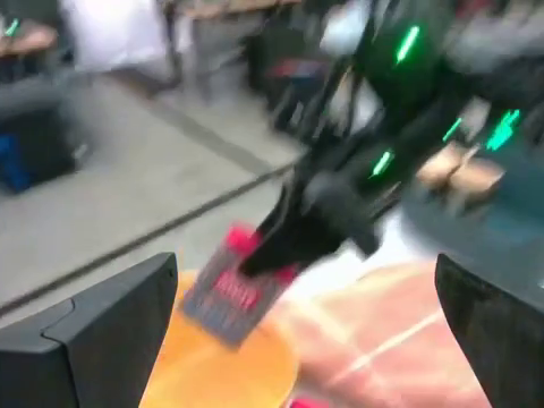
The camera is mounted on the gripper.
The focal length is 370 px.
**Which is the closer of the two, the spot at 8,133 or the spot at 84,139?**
The spot at 8,133

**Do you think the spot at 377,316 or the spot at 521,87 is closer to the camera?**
The spot at 521,87

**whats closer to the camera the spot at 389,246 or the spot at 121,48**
The spot at 389,246

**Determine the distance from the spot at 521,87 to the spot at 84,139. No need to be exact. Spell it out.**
Three hundred fifty-five centimetres

